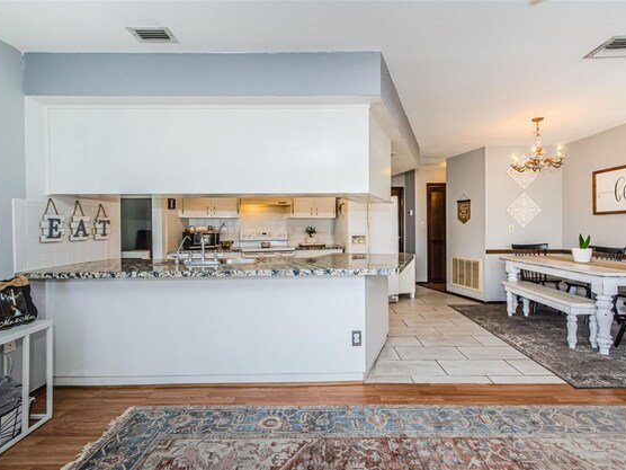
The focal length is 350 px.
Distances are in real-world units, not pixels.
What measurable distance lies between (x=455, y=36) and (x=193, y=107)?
6.44 ft

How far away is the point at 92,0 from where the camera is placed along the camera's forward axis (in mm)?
2010

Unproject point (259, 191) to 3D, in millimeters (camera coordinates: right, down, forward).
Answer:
(-415, -344, 2753)

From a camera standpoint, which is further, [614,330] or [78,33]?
[614,330]

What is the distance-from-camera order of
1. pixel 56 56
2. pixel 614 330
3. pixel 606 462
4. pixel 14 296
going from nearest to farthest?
pixel 606 462 → pixel 14 296 → pixel 56 56 → pixel 614 330

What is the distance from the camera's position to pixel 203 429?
212 cm

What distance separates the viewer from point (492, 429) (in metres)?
2.03

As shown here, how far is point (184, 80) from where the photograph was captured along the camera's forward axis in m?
2.59

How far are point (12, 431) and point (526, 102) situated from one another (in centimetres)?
485

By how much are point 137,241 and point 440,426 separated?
4.74 metres

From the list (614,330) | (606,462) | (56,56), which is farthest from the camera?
(614,330)

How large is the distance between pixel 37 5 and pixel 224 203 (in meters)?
3.69

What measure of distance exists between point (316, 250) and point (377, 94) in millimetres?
3200

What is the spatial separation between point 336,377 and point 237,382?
2.51 feet

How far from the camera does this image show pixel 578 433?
6.49ft

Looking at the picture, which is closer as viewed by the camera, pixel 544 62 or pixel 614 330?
pixel 544 62

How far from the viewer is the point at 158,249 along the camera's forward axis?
4989mm

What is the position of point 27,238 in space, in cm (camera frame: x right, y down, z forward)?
(-206, 2, 260)

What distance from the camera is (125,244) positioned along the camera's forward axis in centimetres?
517

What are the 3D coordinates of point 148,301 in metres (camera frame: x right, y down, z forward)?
(-1.26, 0.51, 2.73)

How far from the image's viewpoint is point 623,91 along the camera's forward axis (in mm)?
3212

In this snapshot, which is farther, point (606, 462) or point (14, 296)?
point (14, 296)

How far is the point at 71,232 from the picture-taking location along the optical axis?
302 cm
